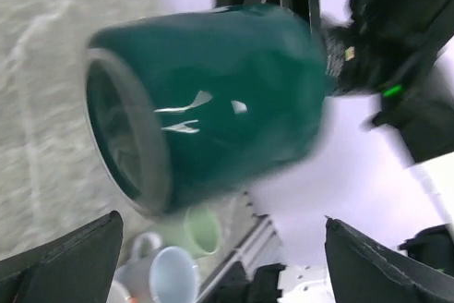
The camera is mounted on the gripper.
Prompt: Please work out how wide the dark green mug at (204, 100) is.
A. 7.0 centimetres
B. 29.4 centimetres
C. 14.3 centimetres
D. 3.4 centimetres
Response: A

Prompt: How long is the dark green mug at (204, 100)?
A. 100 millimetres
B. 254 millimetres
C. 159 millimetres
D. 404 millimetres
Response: A

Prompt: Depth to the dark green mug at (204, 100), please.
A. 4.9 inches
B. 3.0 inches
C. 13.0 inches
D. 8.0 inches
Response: A

